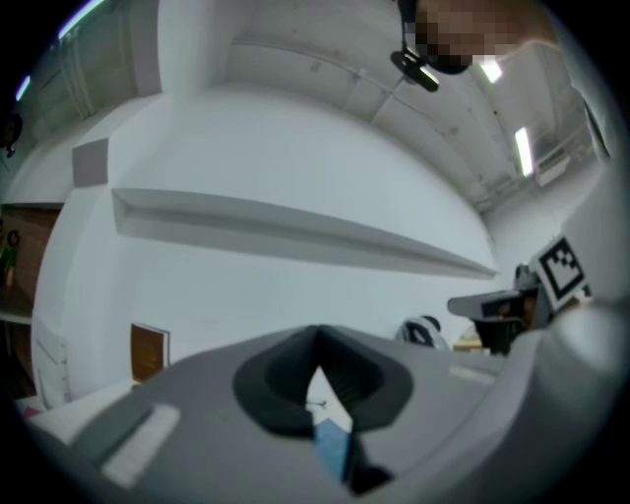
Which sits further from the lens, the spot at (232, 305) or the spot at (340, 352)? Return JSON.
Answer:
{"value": "spot at (232, 305)"}
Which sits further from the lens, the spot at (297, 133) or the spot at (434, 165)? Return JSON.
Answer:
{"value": "spot at (434, 165)"}
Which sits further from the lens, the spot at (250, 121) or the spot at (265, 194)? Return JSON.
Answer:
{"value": "spot at (250, 121)"}
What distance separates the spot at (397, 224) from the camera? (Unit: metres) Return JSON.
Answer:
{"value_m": 0.752}
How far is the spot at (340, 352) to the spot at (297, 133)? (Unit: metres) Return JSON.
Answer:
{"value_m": 1.071}
